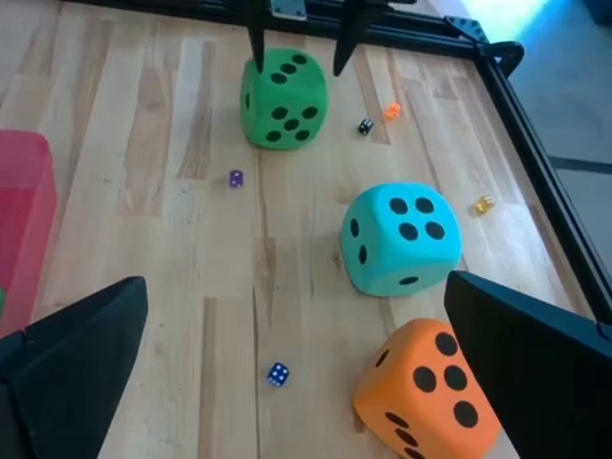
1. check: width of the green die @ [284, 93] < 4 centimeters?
Nope
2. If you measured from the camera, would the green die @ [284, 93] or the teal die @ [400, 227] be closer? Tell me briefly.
Should be the teal die.
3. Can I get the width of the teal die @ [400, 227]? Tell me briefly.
The teal die @ [400, 227]: about 10.3 centimeters.
